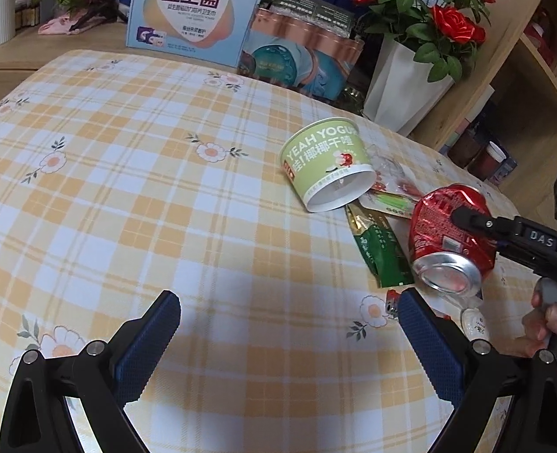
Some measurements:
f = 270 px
> Can you tell how far the large box @ (196, 15) is from the camera in centimetres?
It's roughly 38.9 centimeters from the lens.
> Pick the farther one: the spot at pixel (72, 264) or the green paper cup @ (325, 165).
The green paper cup @ (325, 165) is the farther one.
> distance the large box @ (196, 15) and the green paper cup @ (325, 165)
[centimetres]
44.6 centimeters or so.
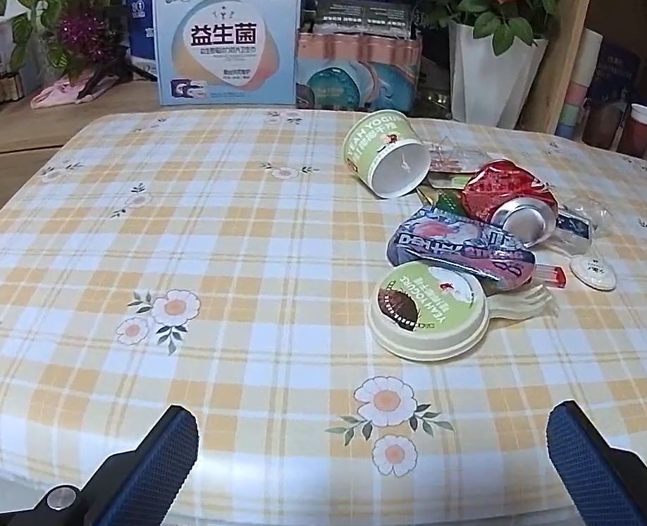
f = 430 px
> Can you tell how far the white faceted vase @ (489, 78) is from the camera in centimetres?
It's roughly 64.2 centimeters from the lens.
> Pick the farther one: the spot at pixel (596, 211) or the pale blue printed cardboard box @ (228, 46).
The pale blue printed cardboard box @ (228, 46) is the farther one.
> distance the spot at pixel (112, 125) and the white faceted vase @ (489, 78)
[centimetres]
62.4 centimeters or so.
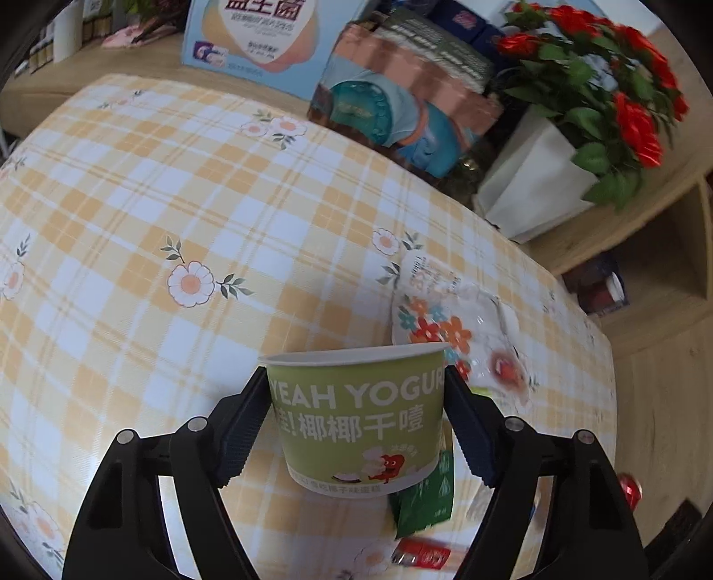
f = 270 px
> Can you tell how far the upright cup @ (361, 415) is from the camera in centimetres?
It's roughly 8.0 centimeters from the lens.
> Pick the farther one: the spot at pixel (450, 449) or the spot at pixel (255, 367).
The spot at pixel (450, 449) is the farther one.
> distance the spot at pixel (254, 512) and the upright cup @ (361, 415)
[centimetres]
10.8 centimeters or so.
